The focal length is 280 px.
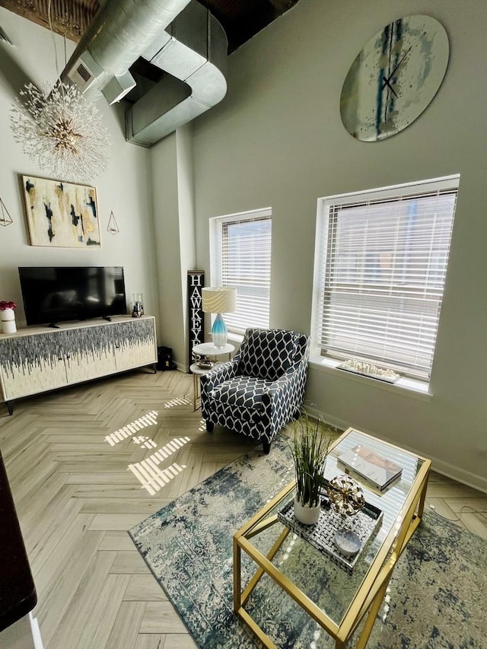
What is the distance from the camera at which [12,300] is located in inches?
123

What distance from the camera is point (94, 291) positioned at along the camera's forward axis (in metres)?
3.49

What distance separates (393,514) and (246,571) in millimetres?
775

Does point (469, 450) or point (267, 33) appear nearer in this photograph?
point (469, 450)

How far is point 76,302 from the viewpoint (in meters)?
3.36

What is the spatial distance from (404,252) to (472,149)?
28.3 inches

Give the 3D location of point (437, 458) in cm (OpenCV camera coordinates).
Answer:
(146, 101, 212)

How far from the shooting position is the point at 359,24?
2117mm

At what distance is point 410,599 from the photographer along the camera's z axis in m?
1.31

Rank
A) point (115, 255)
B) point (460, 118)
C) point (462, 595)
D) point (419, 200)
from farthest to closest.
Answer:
1. point (115, 255)
2. point (419, 200)
3. point (460, 118)
4. point (462, 595)

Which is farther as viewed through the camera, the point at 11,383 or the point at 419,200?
the point at 11,383

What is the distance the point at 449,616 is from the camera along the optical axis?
124 cm

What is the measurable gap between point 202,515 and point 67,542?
75cm

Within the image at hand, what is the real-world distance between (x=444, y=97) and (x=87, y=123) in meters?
2.74

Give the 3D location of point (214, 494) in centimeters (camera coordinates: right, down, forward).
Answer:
(-19, 113, 188)

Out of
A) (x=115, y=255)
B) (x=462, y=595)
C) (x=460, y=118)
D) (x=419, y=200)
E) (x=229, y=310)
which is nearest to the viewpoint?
(x=462, y=595)

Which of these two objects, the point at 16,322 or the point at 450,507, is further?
the point at 16,322

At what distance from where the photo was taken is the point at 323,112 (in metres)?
2.40

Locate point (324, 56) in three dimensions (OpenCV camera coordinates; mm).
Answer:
(671, -2219, 2334)

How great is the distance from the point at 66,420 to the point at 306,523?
2.54m

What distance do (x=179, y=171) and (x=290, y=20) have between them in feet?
5.91

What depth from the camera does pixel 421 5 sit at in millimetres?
1832

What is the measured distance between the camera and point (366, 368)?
248 cm
